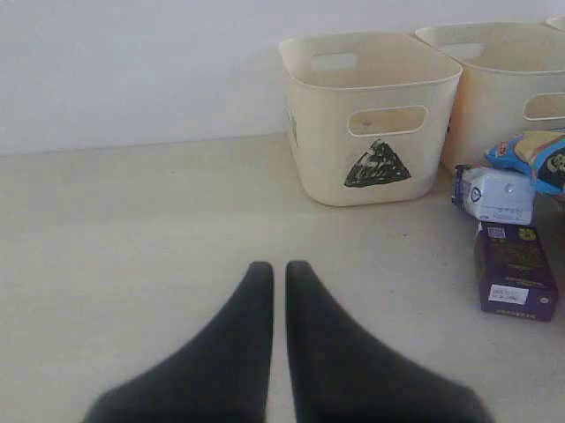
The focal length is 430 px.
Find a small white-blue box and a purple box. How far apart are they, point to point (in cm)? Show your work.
Small white-blue box: at (494, 194), depth ≈ 38.0 cm
Purple box: at (515, 269), depth ≈ 34.4 cm
Difference in the image plane ≈ 5.9 cm
Depth difference = 38.0 - 34.4 = 3.6 cm
Distance = sqrt(difference in the image plane^2 + depth difference^2) = sqrt(5.9^2 + 3.6^2) = 6.9 cm
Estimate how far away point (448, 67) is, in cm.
46.7
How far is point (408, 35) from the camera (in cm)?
58.0
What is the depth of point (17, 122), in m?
0.64
